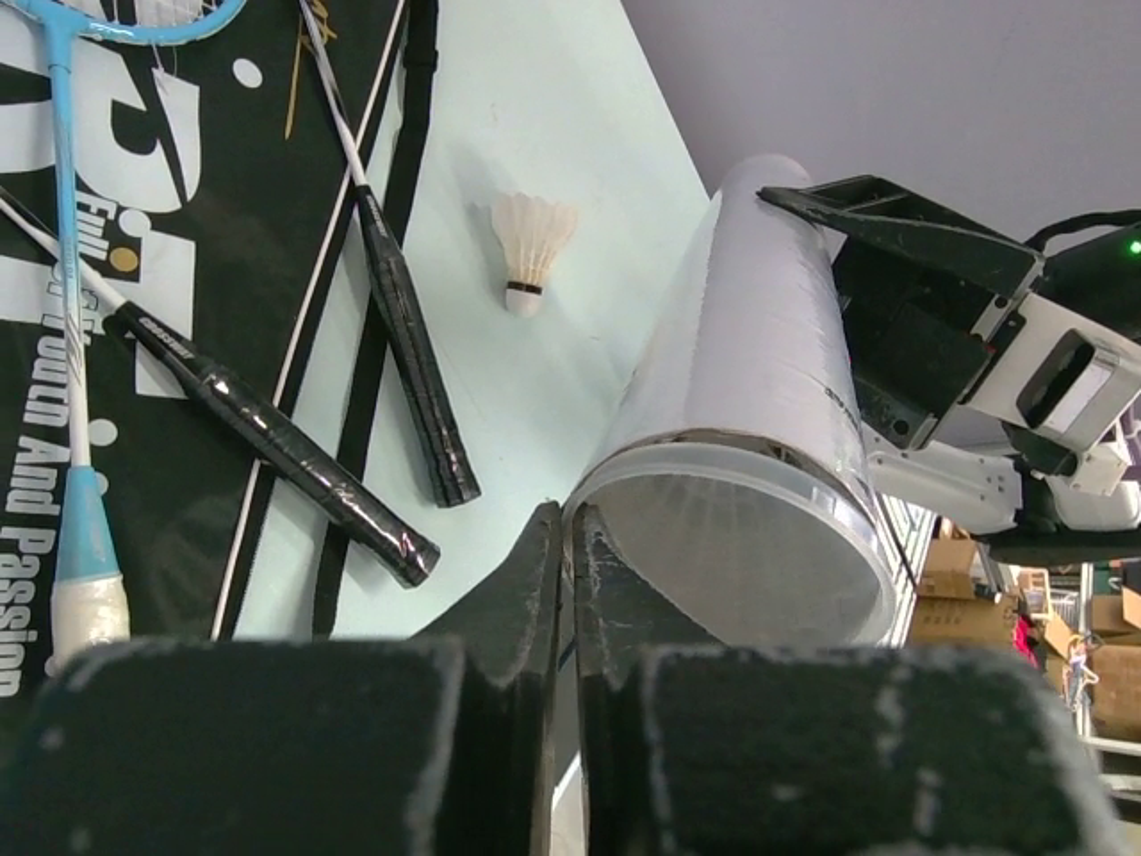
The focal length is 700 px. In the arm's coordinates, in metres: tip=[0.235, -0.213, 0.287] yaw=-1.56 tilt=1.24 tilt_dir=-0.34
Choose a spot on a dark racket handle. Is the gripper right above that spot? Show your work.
Dark racket handle: pixel (450, 468)
Spot straight below the gripper: (568, 515)
Gap right in the picture ≈ 0.150 m (as if seen from straight overhead; perspective puts the point's pixel left of the landing spot)
Gap up in the picture ≈ 0.058 m
Picture right, in the arm's axes = (cos(yaw), sin(yaw)) = (cos(-1.56), sin(-1.56)) = (0.011, -1.000)
Picture up, in the arm's axes = (-sin(yaw), cos(yaw)) = (1.000, 0.011)
Move = gap right · picture right + gap up · picture up = 0.150 · (0.011, -1.000) + 0.058 · (1.000, 0.011) = (0.060, -0.149) m
Target = tip + move = (0.235, -0.213) + (0.060, -0.149) = (0.295, -0.362) m
Length of the move = √(0.060² + (-0.149)²) = 0.161 m
Lined up (within 0.02 m)? 0.161 ≥ 0.02, so no
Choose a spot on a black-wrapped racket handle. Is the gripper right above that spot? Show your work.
Black-wrapped racket handle: pixel (207, 382)
Spot straight below the gripper: (568, 515)
Gap right in the picture ≈ -0.001 m
Gap up in the picture ≈ 0.083 m
Picture right, in the arm's axes = (cos(yaw), sin(yaw)) = (cos(-1.56), sin(-1.56)) = (0.011, -1.000)
Picture up, in the arm's axes = (-sin(yaw), cos(yaw)) = (1.000, 0.011)
Move = gap right · picture right + gap up · picture up = -0.001 · (0.011, -1.000) + 0.083 · (1.000, 0.011) = (0.083, 0.002) m
Target = tip + move = (0.235, -0.213) + (0.083, 0.002) = (0.318, -0.211) m
Length of the move = √(0.083² + 0.002²) = 0.083 m
Lined up (within 0.02 m)? 0.083 ≥ 0.02, so no
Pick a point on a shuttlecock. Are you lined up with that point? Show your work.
Shuttlecock: pixel (532, 227)
Spot straight below the gripper: (568, 515)
Gap right in the picture ≈ 0.199 m (as if seen from straight overhead; perspective puts the point's pixel left of the landing spot)
Gap up in the picture ≈ 0.237 m
Picture right, in the arm's axes = (cos(yaw), sin(yaw)) = (cos(-1.56), sin(-1.56)) = (0.011, -1.000)
Picture up, in the arm's axes = (-sin(yaw), cos(yaw)) = (1.000, 0.011)
Move = gap right · picture right + gap up · picture up = 0.199 · (0.011, -1.000) + 0.237 · (1.000, 0.011) = (0.239, -0.196) m
Target = tip + move = (0.235, -0.213) + (0.239, -0.196) = (0.474, -0.409) m
Length of the move = √(0.239² + (-0.196)²) = 0.309 m
Lined up (within 0.02 m)? 0.309 ≥ 0.02, so no
